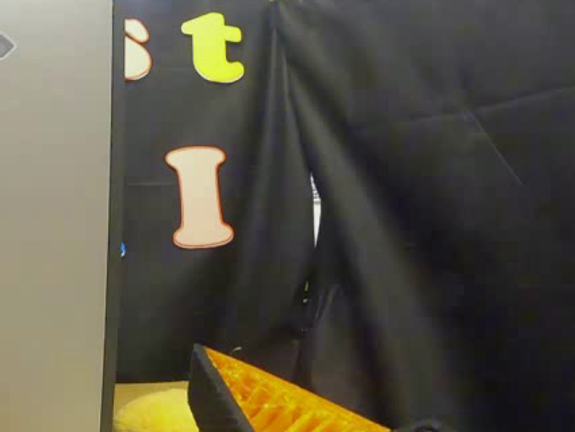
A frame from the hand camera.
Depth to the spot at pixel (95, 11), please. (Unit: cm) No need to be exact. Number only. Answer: 43
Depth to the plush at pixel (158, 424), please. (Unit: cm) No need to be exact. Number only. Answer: 60
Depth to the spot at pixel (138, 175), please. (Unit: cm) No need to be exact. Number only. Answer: 107
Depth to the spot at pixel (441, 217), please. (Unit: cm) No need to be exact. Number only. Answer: 91
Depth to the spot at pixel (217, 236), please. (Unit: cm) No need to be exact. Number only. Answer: 117
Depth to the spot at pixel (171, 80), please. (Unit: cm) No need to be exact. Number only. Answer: 115
